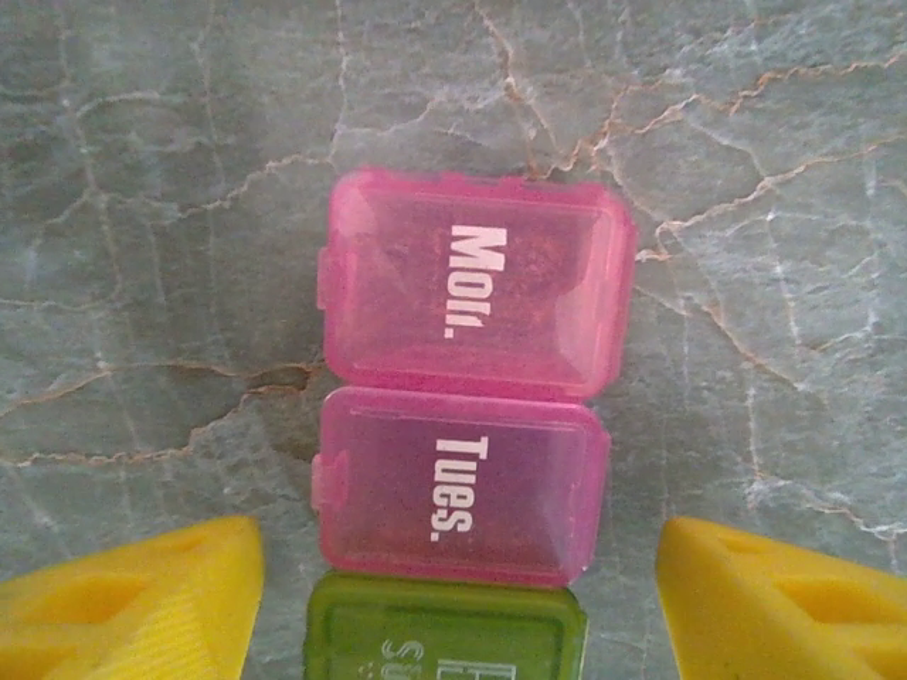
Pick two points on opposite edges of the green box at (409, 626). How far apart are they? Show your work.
Real span ≈ 4.4 cm
Opposite edges: (306, 626), (586, 626)
Span in pixels = 586 - 306 = 280 px
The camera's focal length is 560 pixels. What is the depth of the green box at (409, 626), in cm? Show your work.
Distance = focal length * real span / span in pixels = 560 * 4.4 / 280 = 8.8 cm
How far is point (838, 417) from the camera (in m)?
0.097
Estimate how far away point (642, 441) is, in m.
0.099
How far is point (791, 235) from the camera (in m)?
0.092
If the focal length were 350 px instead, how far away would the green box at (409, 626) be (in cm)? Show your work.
Distance = focal length * real span / span in pixels = 350 * 4.4 / 280 = 5.5 cm
